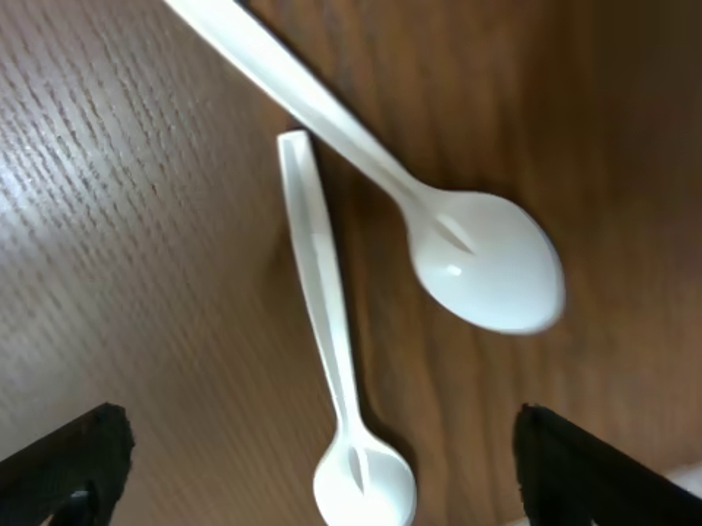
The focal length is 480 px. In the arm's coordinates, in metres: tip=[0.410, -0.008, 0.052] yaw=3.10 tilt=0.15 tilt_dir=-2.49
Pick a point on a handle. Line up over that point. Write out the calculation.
Handle: at (310, 233)
Where the gripper would land: (291, 302)
Error right in the picture ≈ 0.006 m
Error up in the picture ≈ 0.023 m
Picture right, in the arm's axes = (cos(yaw), sin(yaw)) = (cos(3.10), sin(3.10)) = (-0.999, 0.042)
Picture up, in the arm's axes = (-sin(yaw), cos(yaw)) = (-0.042, -0.999)
Move = error right × picture right + error up × picture up = 0.006 × (-0.999, 0.042) + 0.023 × (-0.042, -0.999) = (-0.007, -0.023) m
Target = tip + move = (0.410, -0.008) + (-0.007, -0.023) = (0.403, -0.031) m
Distance to move = √((-0.007)² + (-0.023)²) = 0.024 m
Lined up already (within 0.02 m)? 0.024 ≥ 0.02, so no
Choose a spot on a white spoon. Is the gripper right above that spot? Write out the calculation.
White spoon: at (363, 479)
Where the gripper would land: (291, 302)
Error right in the picture ≈ 0.026 m
Error up in the picture ≈ -0.074 m
Picture right, in the arm's axes = (cos(yaw), sin(yaw)) = (cos(3.10), sin(3.10)) = (-0.999, 0.042)
Picture up, in the arm's axes = (-sin(yaw), cos(yaw)) = (-0.042, -0.999)
Move = error right × picture right + error up × picture up = 0.026 × (-0.999, 0.042) + (-0.074) × (-0.042, -0.999) = (-0.023, 0.075) m
Target = tip + move = (0.410, -0.008) + (-0.023, 0.075) = (0.387, 0.067) m
Distance to move = √((-0.023)² + 0.075²) = 0.078 m
Lined up (within 0.02 m)? 0.078 ≥ 0.02, so no
